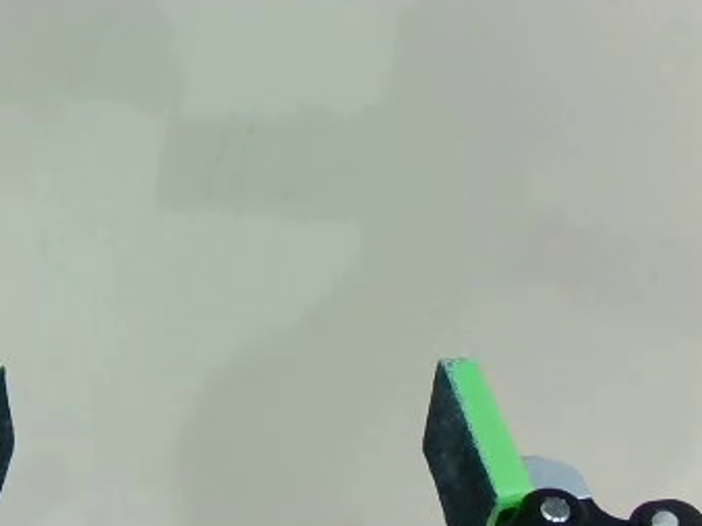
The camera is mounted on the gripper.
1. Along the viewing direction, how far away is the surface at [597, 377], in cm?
29.6
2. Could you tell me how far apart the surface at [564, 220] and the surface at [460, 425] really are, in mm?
178
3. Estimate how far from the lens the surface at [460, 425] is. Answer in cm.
12.1
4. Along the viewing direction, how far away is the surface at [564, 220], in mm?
282
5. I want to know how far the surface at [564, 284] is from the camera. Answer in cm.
28.6
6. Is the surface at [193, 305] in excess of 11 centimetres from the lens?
Yes
